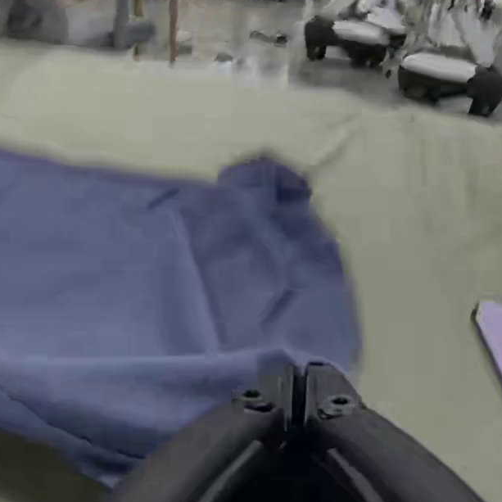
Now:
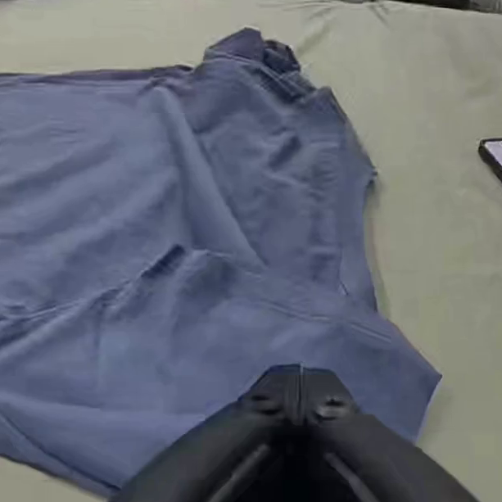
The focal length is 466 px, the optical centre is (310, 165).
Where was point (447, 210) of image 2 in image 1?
[424, 386]
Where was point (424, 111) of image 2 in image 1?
[426, 262]
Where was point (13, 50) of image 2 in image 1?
[40, 118]
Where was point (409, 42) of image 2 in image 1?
[428, 167]
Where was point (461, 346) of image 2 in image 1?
out of view
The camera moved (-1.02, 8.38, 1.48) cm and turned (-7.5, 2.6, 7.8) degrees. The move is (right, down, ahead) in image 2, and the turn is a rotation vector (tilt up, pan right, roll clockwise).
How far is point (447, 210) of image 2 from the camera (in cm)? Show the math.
Same point in image 1: (424, 386)
Lens distortion: too large to triangulate
Depth: about 35.0 cm
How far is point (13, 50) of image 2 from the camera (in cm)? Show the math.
Same point in image 1: (40, 118)
Lens distortion: too large to triangulate
Depth: about 64.0 cm
